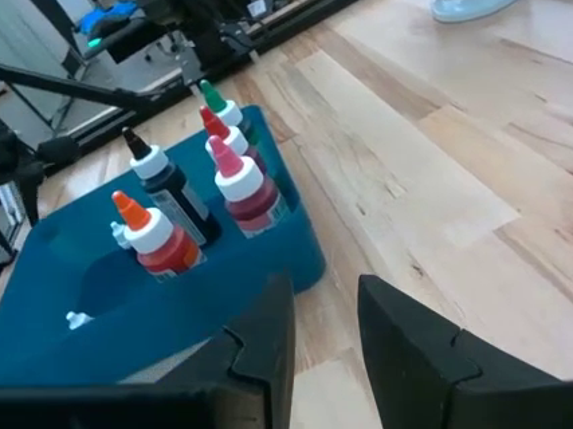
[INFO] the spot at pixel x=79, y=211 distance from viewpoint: 40.7cm
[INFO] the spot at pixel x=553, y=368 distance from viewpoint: 20.5cm
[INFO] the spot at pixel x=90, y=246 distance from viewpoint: 42.4cm
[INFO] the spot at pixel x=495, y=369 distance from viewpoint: 6.1cm
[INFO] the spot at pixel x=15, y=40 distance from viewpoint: 399.3cm
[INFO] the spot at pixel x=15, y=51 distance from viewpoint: 399.2cm
